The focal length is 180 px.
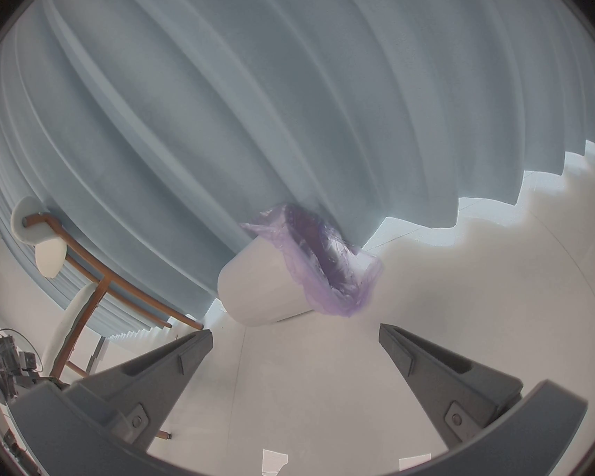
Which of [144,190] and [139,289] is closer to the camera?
[144,190]

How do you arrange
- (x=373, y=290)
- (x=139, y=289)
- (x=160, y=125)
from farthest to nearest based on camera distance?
(x=139, y=289)
(x=373, y=290)
(x=160, y=125)

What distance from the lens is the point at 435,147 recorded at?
0.252 m

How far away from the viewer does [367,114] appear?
25.1 centimetres

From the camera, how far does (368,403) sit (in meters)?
0.214

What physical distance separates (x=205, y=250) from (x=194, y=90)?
39.8 centimetres

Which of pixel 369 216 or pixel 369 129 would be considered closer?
pixel 369 129

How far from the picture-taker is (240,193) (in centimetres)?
36.2

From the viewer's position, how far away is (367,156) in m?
0.313

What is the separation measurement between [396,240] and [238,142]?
410mm

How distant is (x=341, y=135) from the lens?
292 millimetres

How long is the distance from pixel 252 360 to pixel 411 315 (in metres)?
0.387

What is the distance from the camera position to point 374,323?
312 mm

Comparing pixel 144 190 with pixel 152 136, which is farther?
pixel 144 190

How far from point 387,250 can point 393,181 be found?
0.169m

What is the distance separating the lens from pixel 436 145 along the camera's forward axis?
9.86 inches

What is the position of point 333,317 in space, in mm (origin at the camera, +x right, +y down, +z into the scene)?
(78, 174, 372)

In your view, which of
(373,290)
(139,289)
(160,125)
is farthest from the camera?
(139,289)

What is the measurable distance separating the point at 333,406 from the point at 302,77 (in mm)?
550

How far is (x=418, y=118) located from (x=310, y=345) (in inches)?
18.64

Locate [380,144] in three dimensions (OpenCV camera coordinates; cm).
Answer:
(14.5, -16.5, 28.1)

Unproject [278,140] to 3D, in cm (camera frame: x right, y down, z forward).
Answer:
(-3.0, -15.7, 27.1)

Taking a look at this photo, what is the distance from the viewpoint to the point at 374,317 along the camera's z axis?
12.63 inches
